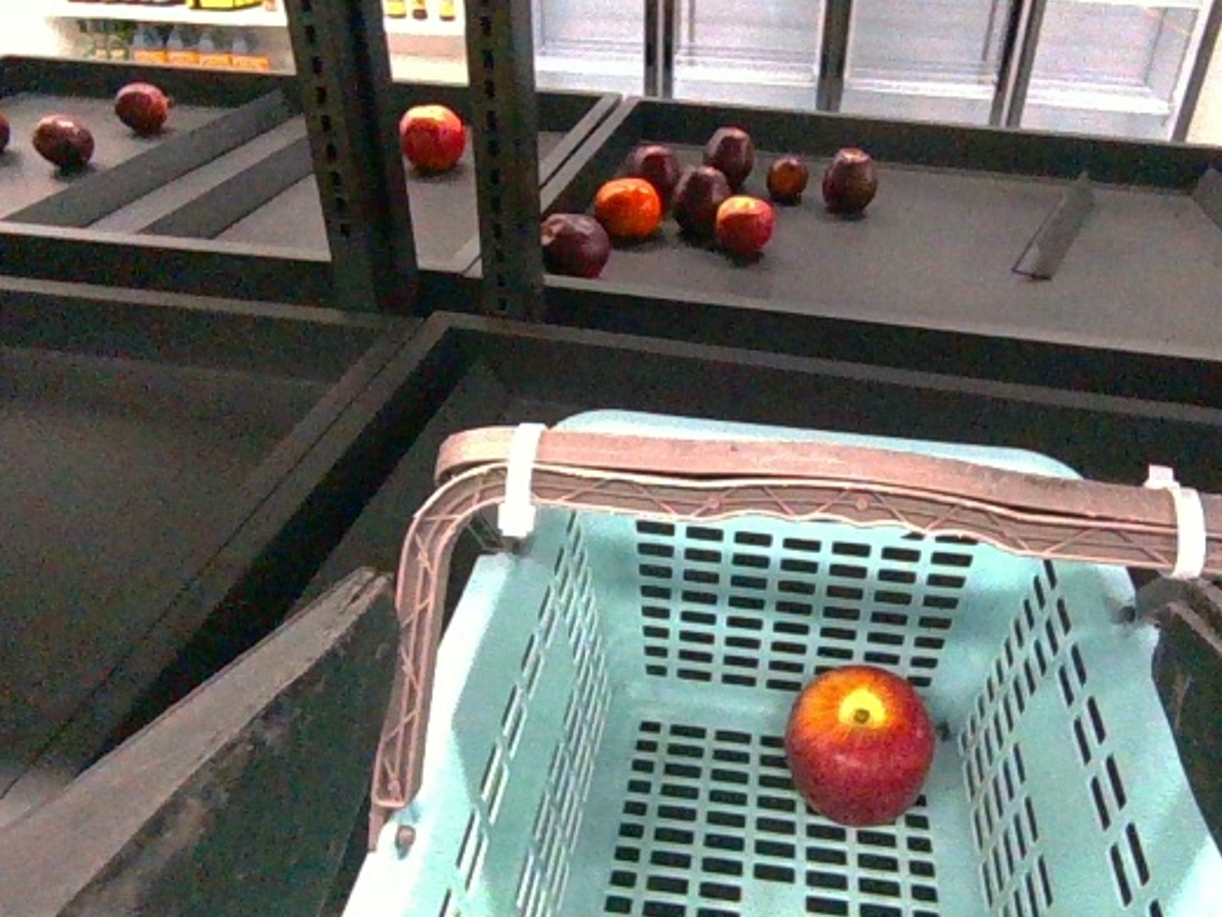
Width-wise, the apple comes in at 7.9 centimetres.
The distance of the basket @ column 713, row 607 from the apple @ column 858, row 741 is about 11.3 centimetres.
